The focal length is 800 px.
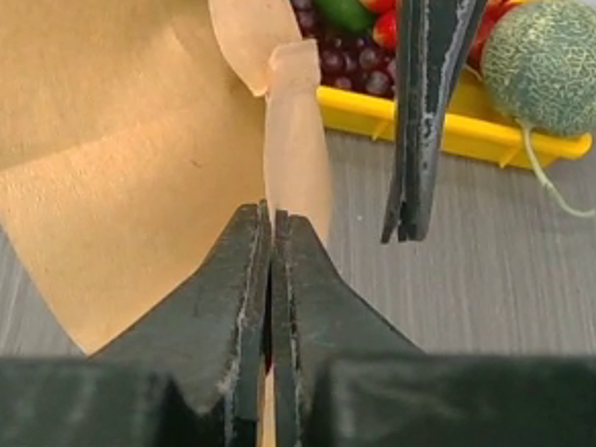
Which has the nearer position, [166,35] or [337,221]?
[166,35]

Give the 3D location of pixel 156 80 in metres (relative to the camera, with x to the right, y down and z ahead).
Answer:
(-0.029, -0.029, 0.160)

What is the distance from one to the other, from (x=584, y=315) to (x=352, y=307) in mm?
644

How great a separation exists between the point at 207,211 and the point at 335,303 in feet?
0.23

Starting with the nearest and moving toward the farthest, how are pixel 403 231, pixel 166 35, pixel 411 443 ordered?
1. pixel 411 443
2. pixel 166 35
3. pixel 403 231

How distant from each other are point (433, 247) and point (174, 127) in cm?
53.8

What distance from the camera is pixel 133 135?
162 mm

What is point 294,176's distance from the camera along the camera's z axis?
15.0 cm

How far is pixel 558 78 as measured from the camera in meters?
0.62

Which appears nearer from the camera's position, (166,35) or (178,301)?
(178,301)

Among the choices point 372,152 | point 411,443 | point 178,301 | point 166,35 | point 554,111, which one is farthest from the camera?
point 372,152

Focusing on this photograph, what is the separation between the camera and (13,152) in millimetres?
156

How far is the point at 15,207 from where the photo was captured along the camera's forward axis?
159 mm

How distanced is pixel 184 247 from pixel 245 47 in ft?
0.15

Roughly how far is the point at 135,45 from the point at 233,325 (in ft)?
0.28

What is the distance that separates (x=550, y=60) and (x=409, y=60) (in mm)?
485

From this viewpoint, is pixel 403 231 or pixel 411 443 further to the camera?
pixel 403 231

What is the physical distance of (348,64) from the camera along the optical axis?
67.2 cm

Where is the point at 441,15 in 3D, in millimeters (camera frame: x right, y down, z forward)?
(30, -44, 165)

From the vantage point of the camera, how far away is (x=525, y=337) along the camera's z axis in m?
0.67

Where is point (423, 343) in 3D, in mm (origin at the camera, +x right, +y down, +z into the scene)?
(97, 92, 639)

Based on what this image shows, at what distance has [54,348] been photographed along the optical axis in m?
0.56

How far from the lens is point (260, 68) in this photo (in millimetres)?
140
